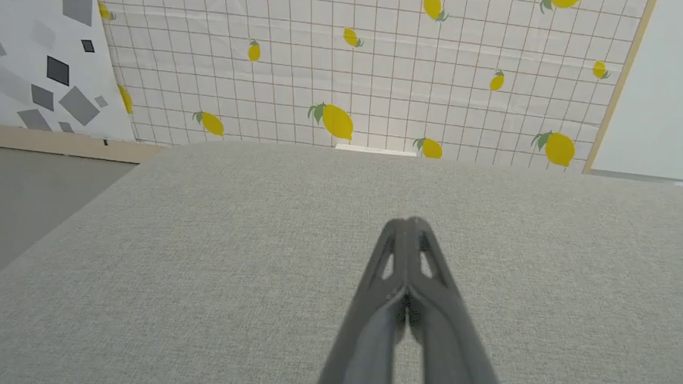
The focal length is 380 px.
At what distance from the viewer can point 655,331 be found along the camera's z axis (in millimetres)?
232

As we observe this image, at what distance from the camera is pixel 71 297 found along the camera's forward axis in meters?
0.284

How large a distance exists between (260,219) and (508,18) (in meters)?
0.754

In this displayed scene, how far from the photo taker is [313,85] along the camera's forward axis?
0.958 meters

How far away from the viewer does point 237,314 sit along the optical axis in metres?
0.260

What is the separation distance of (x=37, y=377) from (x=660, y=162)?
4.784 feet

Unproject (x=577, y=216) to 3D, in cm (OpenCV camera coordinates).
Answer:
(23.9, 2.5, 35.2)

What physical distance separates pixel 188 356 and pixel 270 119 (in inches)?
33.31

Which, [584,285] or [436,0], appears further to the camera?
[436,0]

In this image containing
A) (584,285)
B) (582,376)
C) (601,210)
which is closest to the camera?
(582,376)

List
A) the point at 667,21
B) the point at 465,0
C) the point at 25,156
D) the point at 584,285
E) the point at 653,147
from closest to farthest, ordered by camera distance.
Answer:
1. the point at 584,285
2. the point at 465,0
3. the point at 667,21
4. the point at 653,147
5. the point at 25,156

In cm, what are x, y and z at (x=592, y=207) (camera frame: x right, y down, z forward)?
(27.0, 1.6, 37.1)

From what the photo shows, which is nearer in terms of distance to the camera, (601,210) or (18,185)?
(601,210)

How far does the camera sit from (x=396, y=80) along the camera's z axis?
3.001 ft

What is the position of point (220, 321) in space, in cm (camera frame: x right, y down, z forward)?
(-7.9, 8.6, 25.6)

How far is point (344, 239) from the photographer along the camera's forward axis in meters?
0.323

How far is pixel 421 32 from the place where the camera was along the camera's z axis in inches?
33.50

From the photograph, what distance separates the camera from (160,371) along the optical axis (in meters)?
0.230

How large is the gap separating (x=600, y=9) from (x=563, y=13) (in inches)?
3.17

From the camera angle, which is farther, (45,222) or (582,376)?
(45,222)

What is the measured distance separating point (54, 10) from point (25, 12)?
0.081m

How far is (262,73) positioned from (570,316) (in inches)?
34.98

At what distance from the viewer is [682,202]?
15.68 inches
